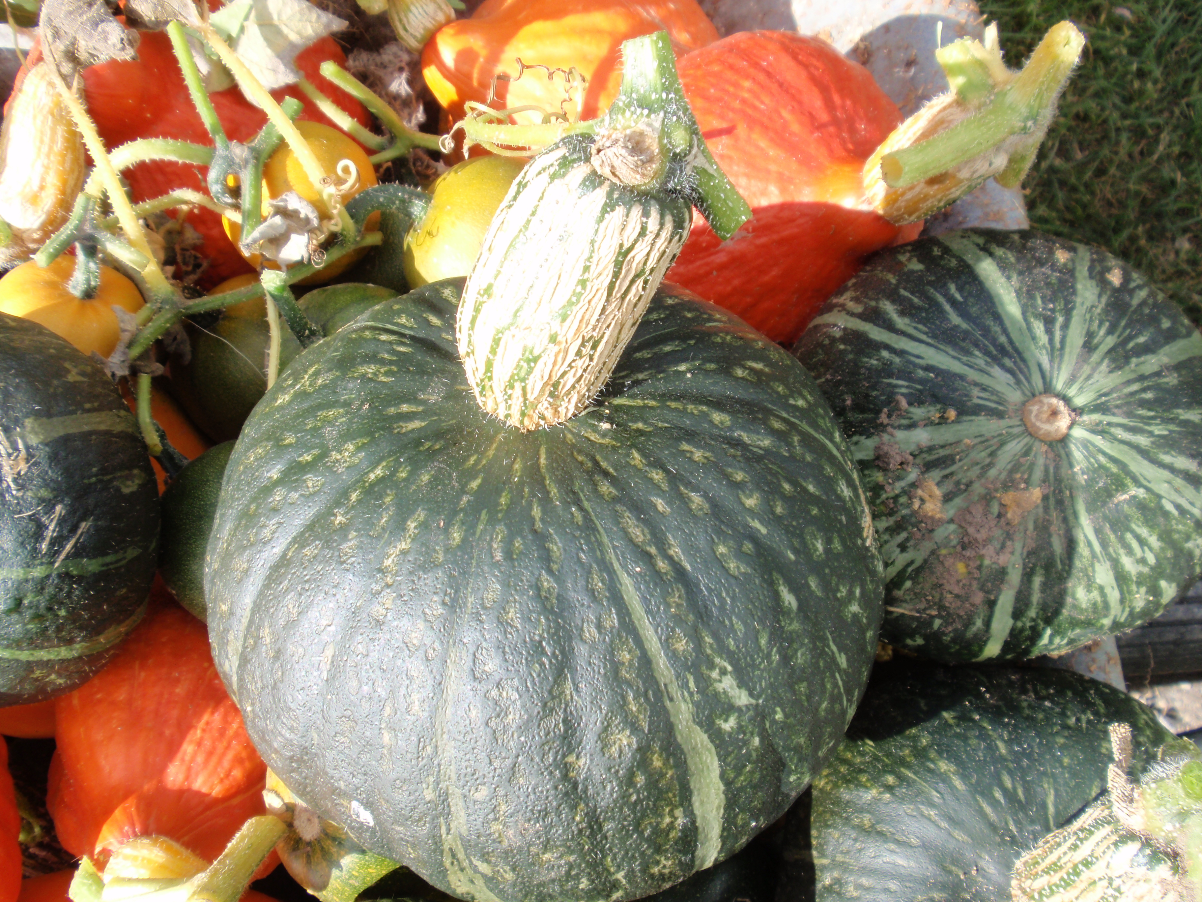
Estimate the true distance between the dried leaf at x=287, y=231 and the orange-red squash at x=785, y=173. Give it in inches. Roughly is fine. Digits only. 7
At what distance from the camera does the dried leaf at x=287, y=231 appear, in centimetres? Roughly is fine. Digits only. 37
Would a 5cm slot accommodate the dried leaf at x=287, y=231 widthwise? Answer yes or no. yes
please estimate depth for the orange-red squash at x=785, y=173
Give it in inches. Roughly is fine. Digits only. 15
